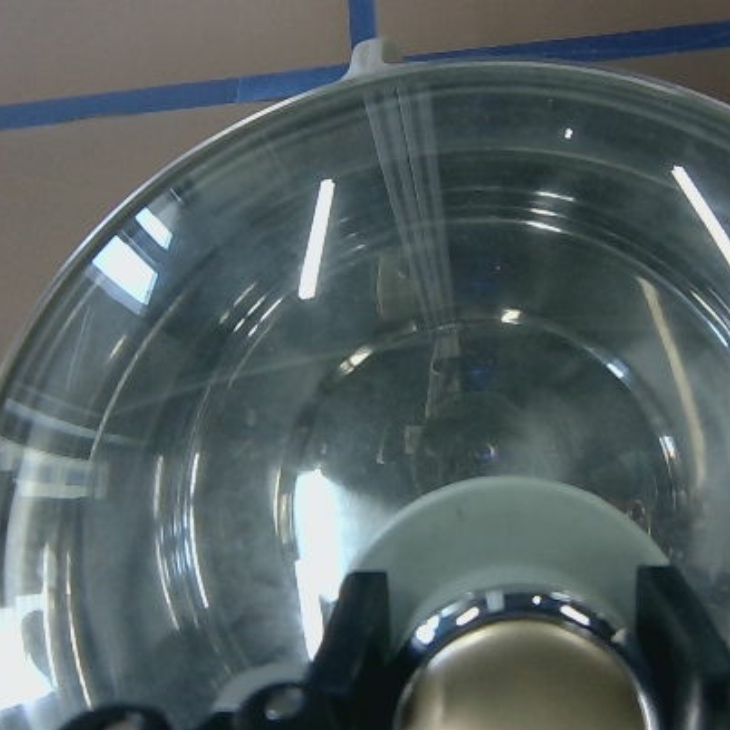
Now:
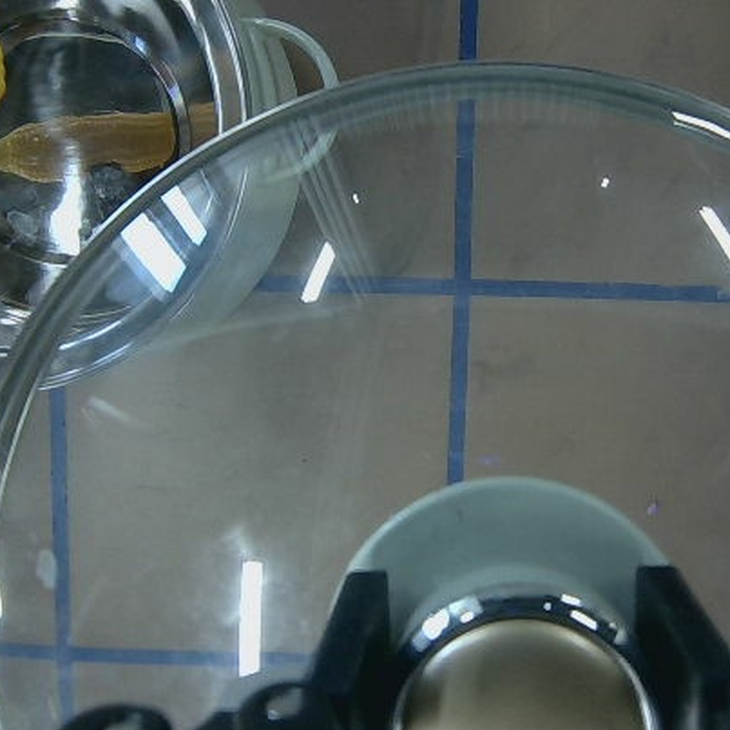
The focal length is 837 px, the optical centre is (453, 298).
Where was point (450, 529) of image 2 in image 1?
moved
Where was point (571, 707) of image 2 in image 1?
moved
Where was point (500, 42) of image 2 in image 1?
out of view
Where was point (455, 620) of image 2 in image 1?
moved
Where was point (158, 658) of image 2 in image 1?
out of view
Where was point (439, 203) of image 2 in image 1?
out of view
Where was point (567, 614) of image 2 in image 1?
moved
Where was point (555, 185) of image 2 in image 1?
out of view
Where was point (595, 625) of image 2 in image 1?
moved
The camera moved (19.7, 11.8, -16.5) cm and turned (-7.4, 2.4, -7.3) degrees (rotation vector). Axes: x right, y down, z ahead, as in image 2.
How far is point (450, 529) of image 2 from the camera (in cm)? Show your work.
In image 1: it moved, so can't triangulate
Depth ≈ 15.1 cm
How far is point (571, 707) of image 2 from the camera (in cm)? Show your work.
In image 1: it moved, so can't triangulate
Depth ≈ 12.4 cm
